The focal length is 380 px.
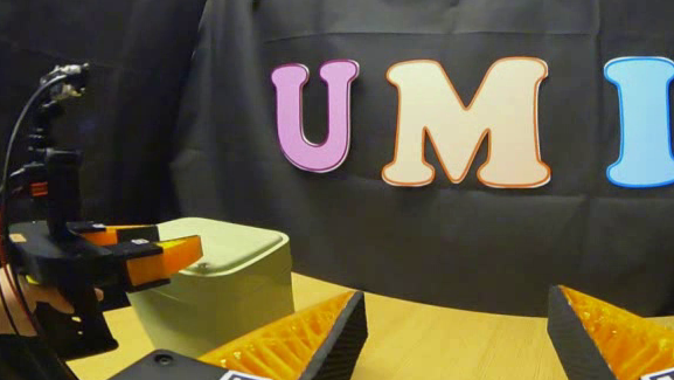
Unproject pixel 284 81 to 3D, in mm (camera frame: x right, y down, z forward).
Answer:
(-148, -307, 941)

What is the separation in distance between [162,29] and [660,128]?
137.1 centimetres

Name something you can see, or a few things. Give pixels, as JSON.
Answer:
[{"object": "bin", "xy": [226, 290]}, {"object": "cable", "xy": [9, 150]}]

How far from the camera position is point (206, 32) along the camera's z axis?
1148mm

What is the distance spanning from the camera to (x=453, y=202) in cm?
74.8

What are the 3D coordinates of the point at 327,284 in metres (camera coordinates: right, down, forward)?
(-0.035, 0.263, 0.910)

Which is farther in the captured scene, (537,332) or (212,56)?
(212,56)

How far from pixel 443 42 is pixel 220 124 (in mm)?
696

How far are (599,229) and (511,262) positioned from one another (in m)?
0.20

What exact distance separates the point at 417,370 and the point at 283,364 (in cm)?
54.5

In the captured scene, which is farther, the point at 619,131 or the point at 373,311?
the point at 373,311

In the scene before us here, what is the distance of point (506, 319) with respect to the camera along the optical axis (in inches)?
27.09

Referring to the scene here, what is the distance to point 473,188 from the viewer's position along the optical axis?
72.3cm

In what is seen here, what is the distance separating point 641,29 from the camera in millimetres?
505

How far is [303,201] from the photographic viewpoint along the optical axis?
0.93 m

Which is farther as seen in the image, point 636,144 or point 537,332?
point 537,332

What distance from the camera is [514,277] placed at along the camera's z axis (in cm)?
69.8

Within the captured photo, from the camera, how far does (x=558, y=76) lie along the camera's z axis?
61.6cm
